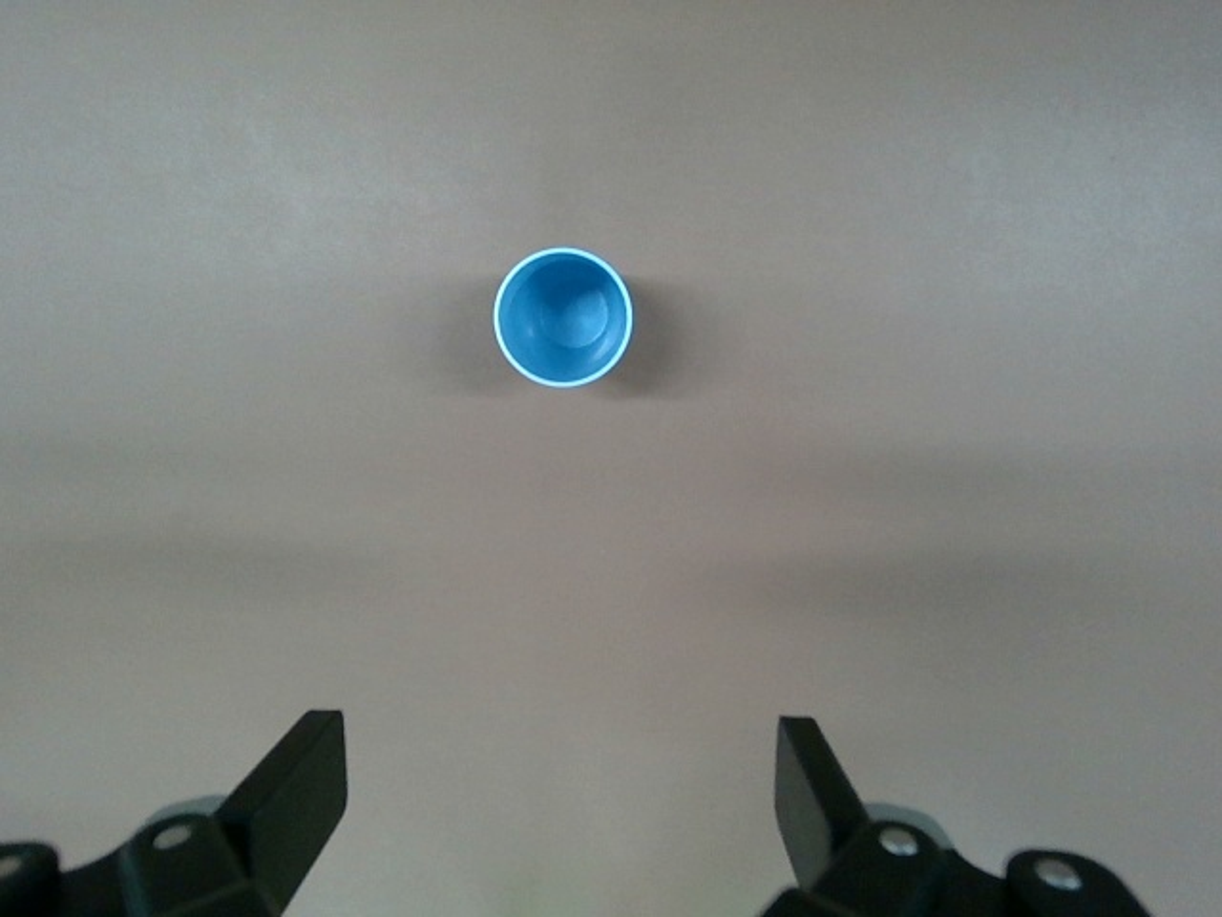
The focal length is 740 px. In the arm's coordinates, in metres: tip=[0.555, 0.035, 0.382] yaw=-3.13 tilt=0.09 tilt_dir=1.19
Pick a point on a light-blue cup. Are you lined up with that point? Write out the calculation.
Light-blue cup: pixel (562, 314)
Where the gripper would land: (612, 440)
Gap right in the image ≈ -0.033 m
Gap up in the image ≈ 0.091 m
Image right, in the arm's axes = (cos(yaw), sin(yaw)) = (cos(-3.13), sin(-3.13)) = (-1.000, -0.012)
Image up, in the arm's axes = (-sin(yaw), cos(yaw)) = (0.012, -1.000)
Move = gap right × image right + gap up × image up = -0.033 × (-1.000, -0.012) + 0.091 × (0.012, -1.000) = (0.034, -0.091) m
New position = tip + move = (0.555, 0.035) + (0.034, -0.091) = (0.589, -0.056) m
Distance to move = √(0.034² + (-0.091)²) = 0.097 m
Lined up (within 0.02 m)? 0.097 ≥ 0.02, so no
